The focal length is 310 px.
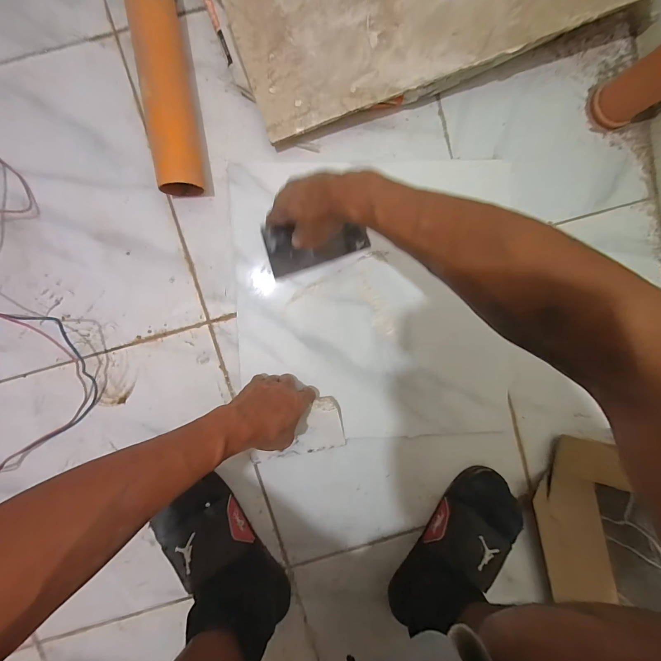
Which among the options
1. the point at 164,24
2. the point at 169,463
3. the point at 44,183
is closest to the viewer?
the point at 169,463

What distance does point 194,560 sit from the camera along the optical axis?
0.406 meters

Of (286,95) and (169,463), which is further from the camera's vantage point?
(286,95)

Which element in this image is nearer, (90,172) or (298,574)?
(90,172)

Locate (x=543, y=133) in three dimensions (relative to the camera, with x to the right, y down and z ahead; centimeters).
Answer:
(31.1, -28.8, 45.8)

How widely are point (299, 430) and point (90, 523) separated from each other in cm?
28.5

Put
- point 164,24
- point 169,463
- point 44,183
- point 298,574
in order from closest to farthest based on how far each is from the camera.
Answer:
point 169,463 < point 164,24 < point 44,183 < point 298,574

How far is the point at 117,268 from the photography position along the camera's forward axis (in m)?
0.439

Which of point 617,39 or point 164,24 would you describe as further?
point 617,39

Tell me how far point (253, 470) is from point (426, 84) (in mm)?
582

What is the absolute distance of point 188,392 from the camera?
1.526 ft

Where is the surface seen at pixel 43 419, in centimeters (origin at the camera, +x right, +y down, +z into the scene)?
(-41.6, 12.8, 45.4)

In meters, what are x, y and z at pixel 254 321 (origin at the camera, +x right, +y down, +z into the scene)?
(-0.109, -0.013, 0.451)

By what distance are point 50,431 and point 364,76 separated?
651mm

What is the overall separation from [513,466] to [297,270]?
1.677 ft

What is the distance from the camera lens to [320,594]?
50.0 centimetres

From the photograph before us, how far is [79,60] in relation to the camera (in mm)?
415

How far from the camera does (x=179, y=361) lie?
45.8 cm

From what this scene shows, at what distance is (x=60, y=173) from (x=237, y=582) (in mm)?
580

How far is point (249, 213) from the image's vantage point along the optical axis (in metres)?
0.433

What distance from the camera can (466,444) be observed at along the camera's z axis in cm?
62.0

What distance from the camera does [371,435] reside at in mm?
476

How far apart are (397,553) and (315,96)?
670 millimetres
